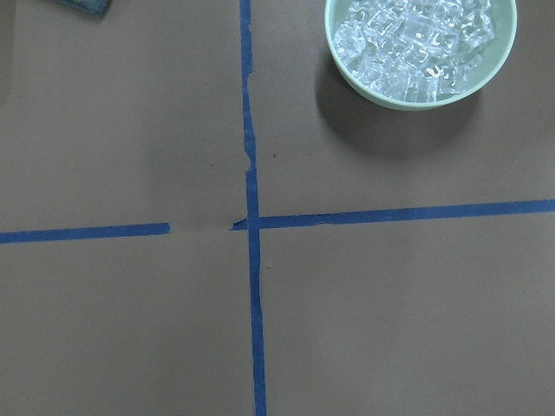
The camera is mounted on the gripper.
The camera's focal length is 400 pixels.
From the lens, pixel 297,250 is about 33 centimetres away.
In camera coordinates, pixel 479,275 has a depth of 32 centimetres.
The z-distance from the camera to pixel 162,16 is 36 centimetres.
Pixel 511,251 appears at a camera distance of 32 centimetres.
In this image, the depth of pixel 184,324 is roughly 34 centimetres.
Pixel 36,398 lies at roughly 34 centimetres from the camera.
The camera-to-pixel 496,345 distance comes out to 32 centimetres.
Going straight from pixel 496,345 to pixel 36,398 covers 38 centimetres.
